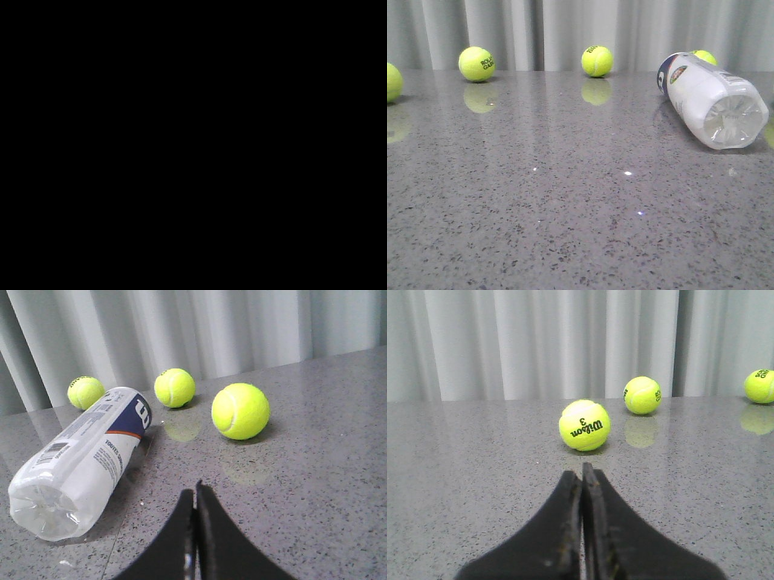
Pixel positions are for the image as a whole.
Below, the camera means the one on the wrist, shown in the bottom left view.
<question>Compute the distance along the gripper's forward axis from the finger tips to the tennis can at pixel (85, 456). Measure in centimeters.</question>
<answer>Roughly 13.2 centimeters ahead of the tips.</answer>
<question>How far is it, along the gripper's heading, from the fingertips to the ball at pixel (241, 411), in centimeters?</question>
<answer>The ball at pixel (241, 411): 20.2 centimeters.</answer>
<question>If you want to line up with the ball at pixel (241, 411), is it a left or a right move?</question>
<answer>Going by the photo, right.</answer>
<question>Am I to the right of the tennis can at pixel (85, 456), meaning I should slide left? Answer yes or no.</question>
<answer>yes</answer>
